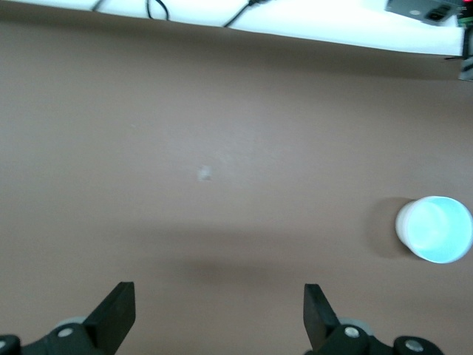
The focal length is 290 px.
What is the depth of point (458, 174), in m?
0.57
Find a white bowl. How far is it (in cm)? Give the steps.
Pixel: (434, 225)
Edges: (434, 196), (434, 262)
Size in the image = 262 - 196 = 66 px
Actual size ≈ 12.2 cm
Depth = focal length * actual size / size in the image = 290 * 12.2 / 66 = 53.6 cm
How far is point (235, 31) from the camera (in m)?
0.55
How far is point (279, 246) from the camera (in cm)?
55.2
